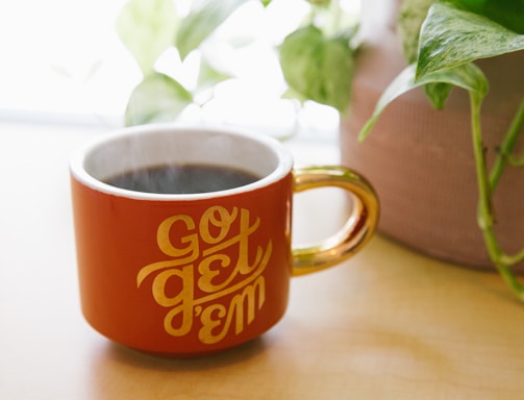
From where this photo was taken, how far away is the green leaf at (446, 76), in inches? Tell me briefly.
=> The depth of the green leaf at (446, 76) is 20 inches.
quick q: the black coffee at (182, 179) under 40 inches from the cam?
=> Yes.
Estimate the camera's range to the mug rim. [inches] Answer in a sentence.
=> Looking through the camera, the mug rim is about 23 inches away.
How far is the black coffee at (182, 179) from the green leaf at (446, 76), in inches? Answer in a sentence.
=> In the real scene, the black coffee at (182, 179) and the green leaf at (446, 76) are separated by 5 inches, point to point.
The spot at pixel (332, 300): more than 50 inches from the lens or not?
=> No.
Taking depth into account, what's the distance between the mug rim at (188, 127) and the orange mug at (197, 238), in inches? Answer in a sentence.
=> From the mug rim at (188, 127) to the orange mug at (197, 238) it is 3 inches.
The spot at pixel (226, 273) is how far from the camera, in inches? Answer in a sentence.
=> Measured from the camera, the spot at pixel (226, 273) is 21 inches away.
